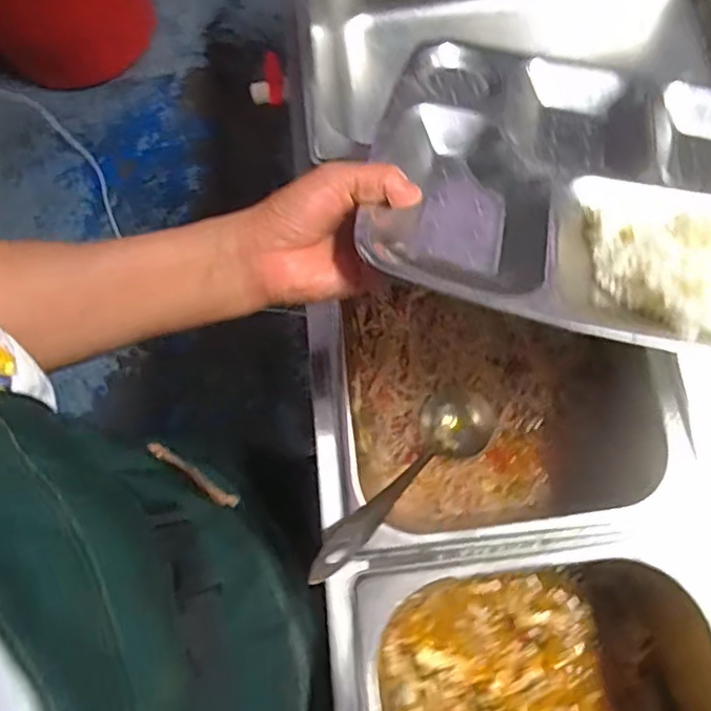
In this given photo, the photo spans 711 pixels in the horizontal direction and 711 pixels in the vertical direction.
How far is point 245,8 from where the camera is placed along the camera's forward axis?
169.5 centimetres

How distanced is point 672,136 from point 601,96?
62mm

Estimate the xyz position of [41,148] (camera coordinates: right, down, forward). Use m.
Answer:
(-0.805, -0.538, 1.669)

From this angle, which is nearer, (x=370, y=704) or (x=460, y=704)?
(x=370, y=704)

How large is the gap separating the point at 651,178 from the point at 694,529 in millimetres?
257

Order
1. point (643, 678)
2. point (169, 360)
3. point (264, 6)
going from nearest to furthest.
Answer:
point (643, 678), point (169, 360), point (264, 6)

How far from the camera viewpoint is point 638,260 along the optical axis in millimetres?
345

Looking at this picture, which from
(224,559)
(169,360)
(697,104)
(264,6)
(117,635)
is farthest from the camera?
(264,6)

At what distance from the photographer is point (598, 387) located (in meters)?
0.600

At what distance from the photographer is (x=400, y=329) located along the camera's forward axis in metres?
0.606

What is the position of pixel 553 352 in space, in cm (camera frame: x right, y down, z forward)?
(19.5, -0.3, 60.4)

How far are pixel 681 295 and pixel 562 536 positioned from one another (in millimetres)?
217

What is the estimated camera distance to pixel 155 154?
1.679 meters

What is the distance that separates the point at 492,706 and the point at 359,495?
0.718 feet

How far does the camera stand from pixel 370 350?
59.7cm

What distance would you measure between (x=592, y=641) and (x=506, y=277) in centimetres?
37.2

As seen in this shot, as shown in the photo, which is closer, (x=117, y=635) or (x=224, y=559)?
(x=117, y=635)

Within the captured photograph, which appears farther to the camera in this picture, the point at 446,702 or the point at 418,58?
the point at 446,702

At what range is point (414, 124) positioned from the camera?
42.0 centimetres

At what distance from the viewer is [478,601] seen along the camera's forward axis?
57.2 cm

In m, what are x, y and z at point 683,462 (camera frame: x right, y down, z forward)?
(0.254, 0.082, 0.475)

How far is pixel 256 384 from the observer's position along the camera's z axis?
1.525 m

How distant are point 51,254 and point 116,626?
252mm
